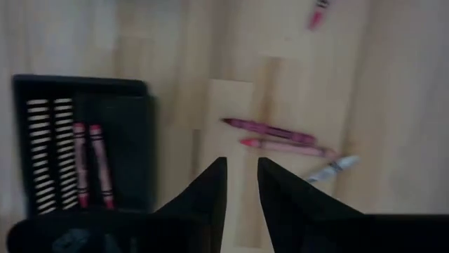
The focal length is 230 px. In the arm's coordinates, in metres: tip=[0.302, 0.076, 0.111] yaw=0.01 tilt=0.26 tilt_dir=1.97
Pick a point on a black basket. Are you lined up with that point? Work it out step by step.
Black basket: pixel (58, 100)
Where the gripper would land: (248, 135)
Error right in the image ≈ -0.178 m
Error up in the image ≈ 0.035 m
Image right, in the arm's axes = (cos(yaw), sin(yaw)) = (cos(0.01), sin(0.01)) = (1.000, 0.010)
Image up, in the arm's axes = (-sin(yaw), cos(yaw)) = (-0.010, 1.000)
Move = error right * image right + error up * image up = -0.178 * (1.000, 0.010) + 0.035 * (-0.010, 1.000) = (-0.178, 0.033) m
New position = tip + move = (0.302, 0.076) + (-0.178, 0.033) = (0.124, 0.109) m
Distance to move = sqrt((-0.178)^2 + 0.033^2) = 0.181 m
Lined up (within 0.02 m)? 0.181 >= 0.02, so no
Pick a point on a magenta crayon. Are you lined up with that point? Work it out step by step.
Magenta crayon: pixel (302, 138)
Where the gripper would land: (248, 135)
Error right in the image ≈ 0.051 m
Error up in the image ≈ -0.002 m
Image right, in the arm's axes = (cos(yaw), sin(yaw)) = (cos(0.01), sin(0.01)) = (1.000, 0.010)
Image up, in the arm's axes = (-sin(yaw), cos(yaw)) = (-0.010, 1.000)
Move = error right * image right + error up * image up = 0.051 * (1.000, 0.010) + (-0.002) * (-0.010, 1.000) = (0.051, -0.001) m
New position = tip + move = (0.302, 0.076) + (0.051, -0.001) = (0.353, 0.075) m
Distance to move = sqrt(0.051^2 + (-0.001)^2) = 0.051 m
Lined up (within 0.02 m)? 0.051 >= 0.02, so no
